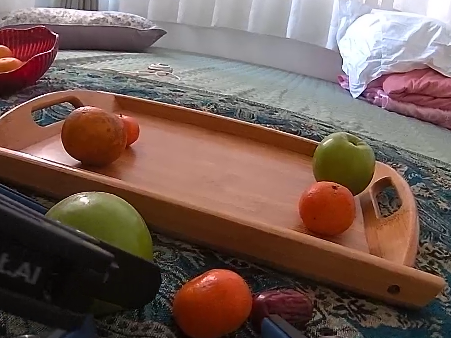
1. If paint floods the photo upward from the bottom, does the small orange at (210, 307) stay clear of it longer than the green apple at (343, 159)?
No.
2. Which would a lidar pulse from the camera bounce back from sooner: the green apple or the small orange at (210, 307)?
The small orange.
3. Calling sorted(objects, key=lambda o: o.y) on pixel coordinates with y pointing down, which is last, the small orange at (210, 307) or the green apple?
The small orange.
4. Does moving the green apple leftward, as the camera sees it, eat into the gap between it and the small orange at (210, 307)?
Yes.
5. Suppose the robot picks up the green apple, then the small orange at (210, 307). Which way does its hand move between the picks, left or right?
Left.
